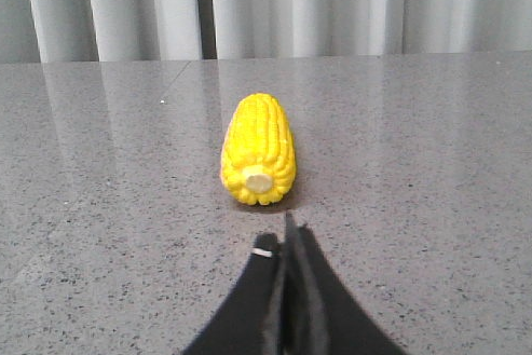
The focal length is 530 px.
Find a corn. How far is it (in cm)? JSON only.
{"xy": [257, 155], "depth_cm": 34.2}
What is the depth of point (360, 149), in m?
0.443
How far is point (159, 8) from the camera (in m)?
0.773
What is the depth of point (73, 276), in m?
0.292
